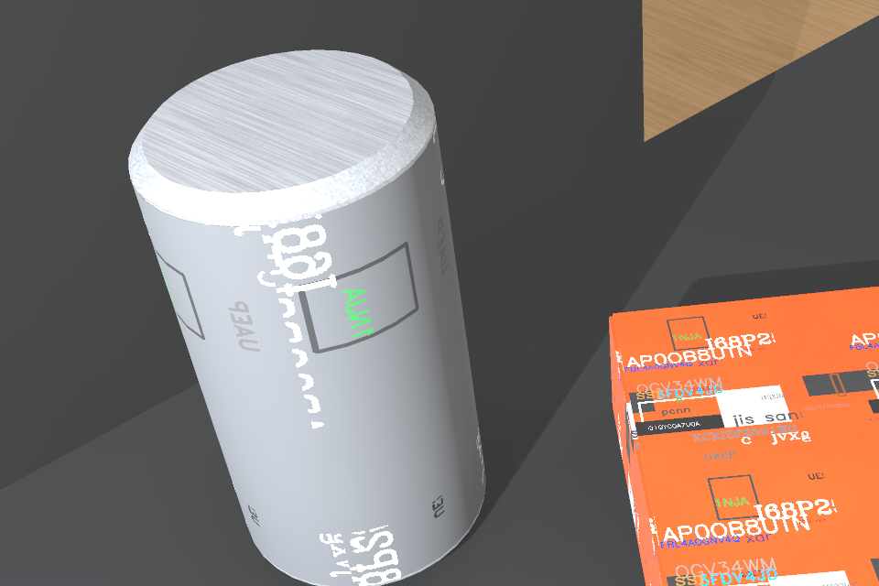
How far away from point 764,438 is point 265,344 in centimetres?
12.0

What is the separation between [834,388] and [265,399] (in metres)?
0.14

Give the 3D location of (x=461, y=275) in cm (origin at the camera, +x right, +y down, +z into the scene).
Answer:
(0.8, -0.6, 40.0)

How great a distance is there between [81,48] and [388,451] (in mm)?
453

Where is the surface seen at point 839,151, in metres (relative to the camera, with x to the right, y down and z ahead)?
(0.145, -0.051, 0.431)

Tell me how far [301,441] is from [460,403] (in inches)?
1.63

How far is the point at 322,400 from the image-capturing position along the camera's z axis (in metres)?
0.26

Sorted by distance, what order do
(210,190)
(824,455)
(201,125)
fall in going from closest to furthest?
1. (210,190)
2. (201,125)
3. (824,455)

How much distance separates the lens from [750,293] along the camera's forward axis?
37.5 centimetres

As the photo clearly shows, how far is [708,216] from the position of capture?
1.343 ft

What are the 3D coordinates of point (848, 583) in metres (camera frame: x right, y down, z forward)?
(0.085, 0.060, 0.246)

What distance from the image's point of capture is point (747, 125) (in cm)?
45.1

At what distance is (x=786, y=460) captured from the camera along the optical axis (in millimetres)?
274

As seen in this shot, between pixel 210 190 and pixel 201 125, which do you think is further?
pixel 201 125

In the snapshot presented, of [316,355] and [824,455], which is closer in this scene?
[316,355]

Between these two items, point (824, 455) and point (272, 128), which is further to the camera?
point (824, 455)

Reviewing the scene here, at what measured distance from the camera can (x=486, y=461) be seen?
1.093 feet

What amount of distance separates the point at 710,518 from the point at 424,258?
8.6 centimetres

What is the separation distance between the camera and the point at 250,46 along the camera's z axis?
2.337 ft

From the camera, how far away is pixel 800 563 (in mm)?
252

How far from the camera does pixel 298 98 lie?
0.840ft

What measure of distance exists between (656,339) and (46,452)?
1.806ft

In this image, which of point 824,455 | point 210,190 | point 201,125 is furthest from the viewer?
point 824,455
